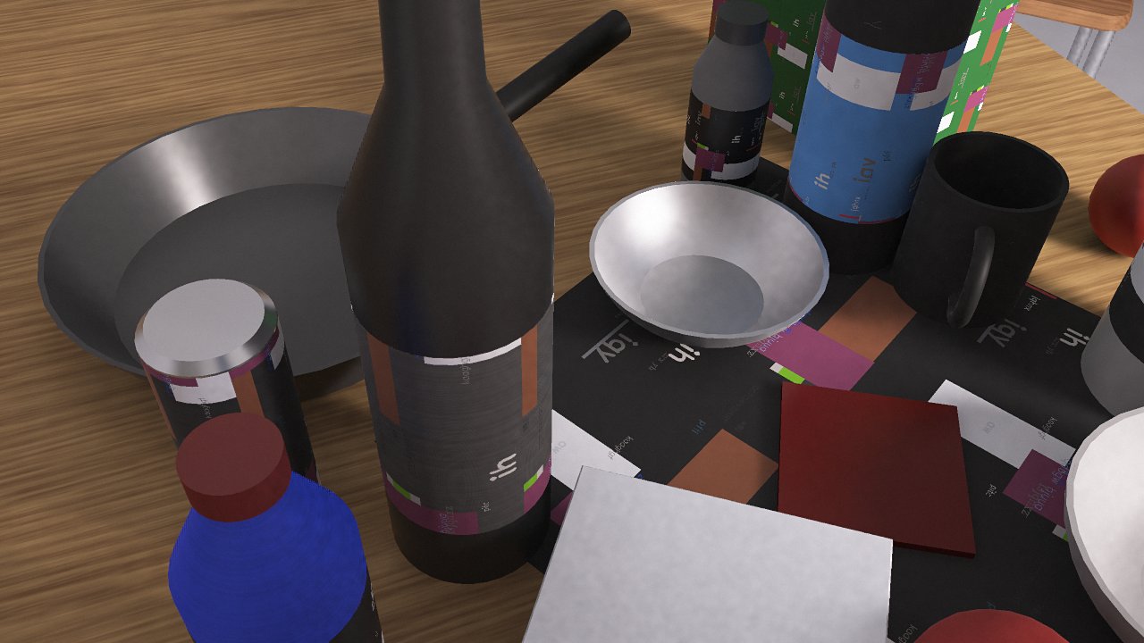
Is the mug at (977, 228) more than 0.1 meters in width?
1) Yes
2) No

2)

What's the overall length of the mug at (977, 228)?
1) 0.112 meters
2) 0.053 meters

1)

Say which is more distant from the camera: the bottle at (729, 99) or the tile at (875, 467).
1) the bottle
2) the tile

1)

